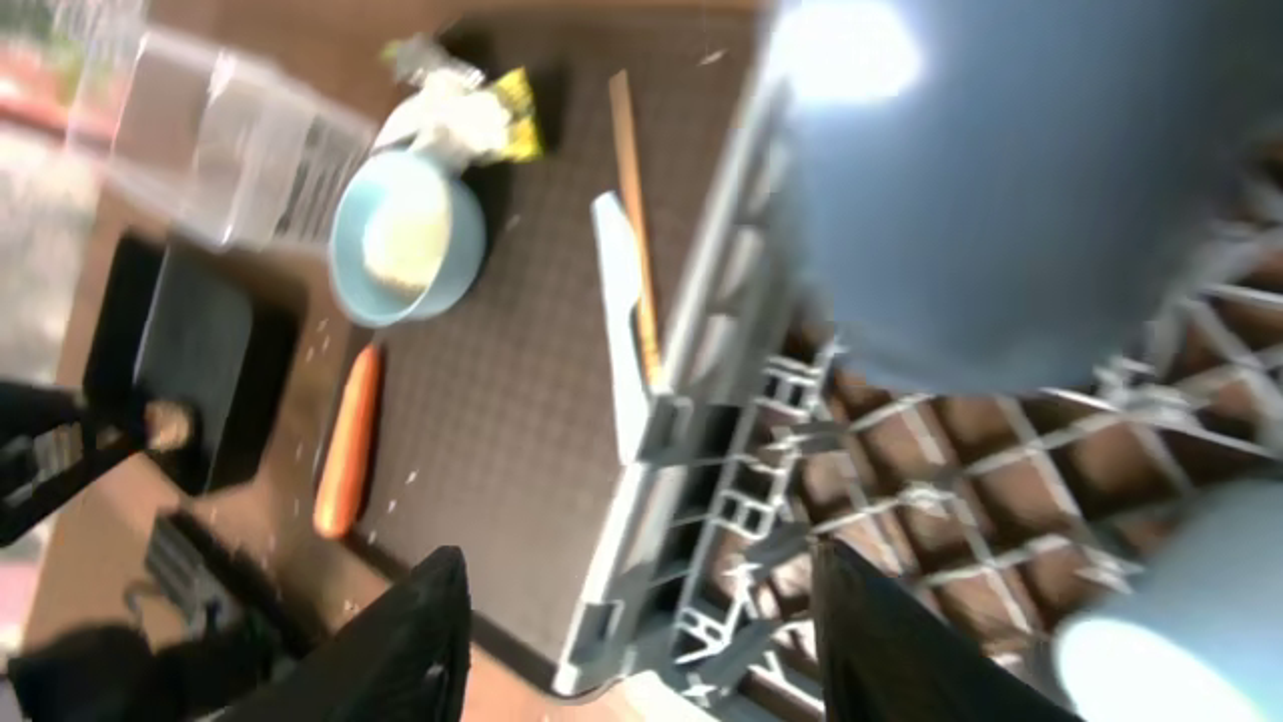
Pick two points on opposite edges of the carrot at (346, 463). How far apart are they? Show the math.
Actual span ≈ 14.6 cm
Opposite edges: (330, 538), (372, 346)
Span in the image = √((372 - 330)² + (538 - 346)²) = 197 px
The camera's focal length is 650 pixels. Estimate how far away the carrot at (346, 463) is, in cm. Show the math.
Depth = focal length × actual span / span in the image = 650 × 14.6 / 197 = 48.2 cm
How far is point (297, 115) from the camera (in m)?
0.454
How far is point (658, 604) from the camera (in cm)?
34.1
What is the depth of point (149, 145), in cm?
69.8
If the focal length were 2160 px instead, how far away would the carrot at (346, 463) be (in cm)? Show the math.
Depth = focal length × actual span / span in the image = 2160 × 14.6 / 197 = 160.1 cm
